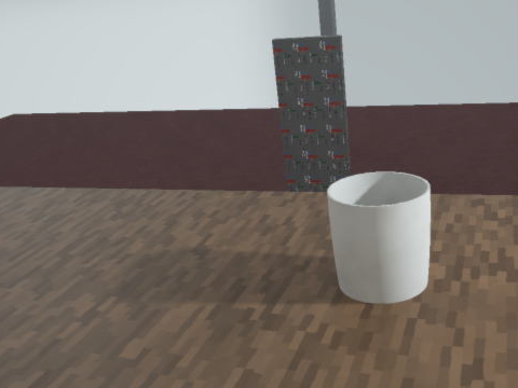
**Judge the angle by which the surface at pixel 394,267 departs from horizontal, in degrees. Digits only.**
87

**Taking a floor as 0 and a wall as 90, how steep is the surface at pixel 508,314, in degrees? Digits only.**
0

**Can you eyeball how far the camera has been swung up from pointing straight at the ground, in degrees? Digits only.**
71

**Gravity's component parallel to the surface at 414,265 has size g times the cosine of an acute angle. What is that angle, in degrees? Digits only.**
4

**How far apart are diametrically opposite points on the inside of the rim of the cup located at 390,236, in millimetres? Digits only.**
89

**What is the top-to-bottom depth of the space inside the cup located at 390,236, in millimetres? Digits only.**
90

